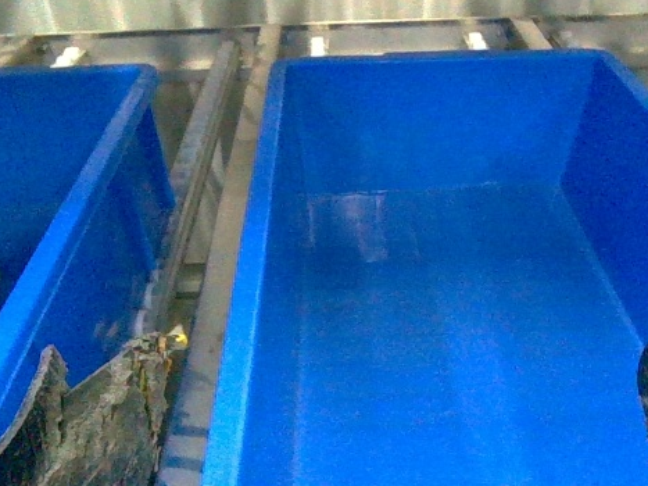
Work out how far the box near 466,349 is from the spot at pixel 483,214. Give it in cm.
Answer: 21.1
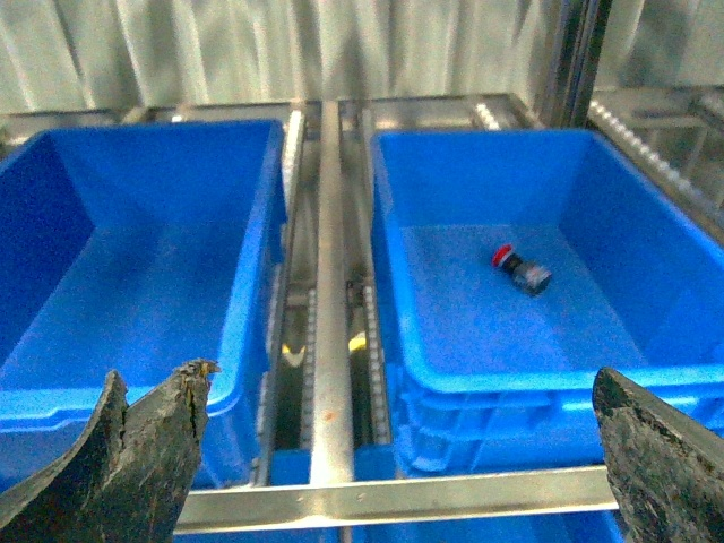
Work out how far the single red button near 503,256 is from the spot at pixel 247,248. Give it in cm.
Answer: 37.2
